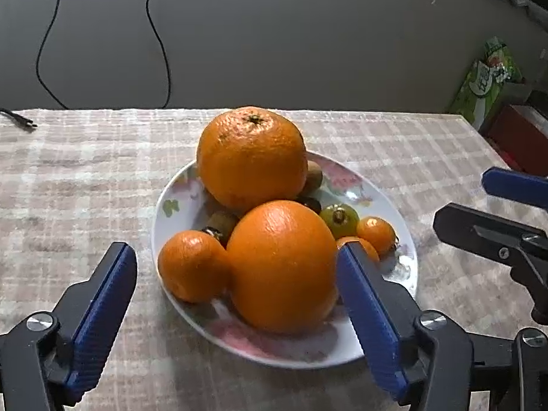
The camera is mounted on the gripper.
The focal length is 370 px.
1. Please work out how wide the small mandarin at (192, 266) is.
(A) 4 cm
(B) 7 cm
(A)
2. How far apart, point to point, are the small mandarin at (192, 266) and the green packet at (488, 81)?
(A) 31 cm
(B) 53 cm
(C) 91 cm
(C)
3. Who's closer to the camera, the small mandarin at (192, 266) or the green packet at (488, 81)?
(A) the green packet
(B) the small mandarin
(B)
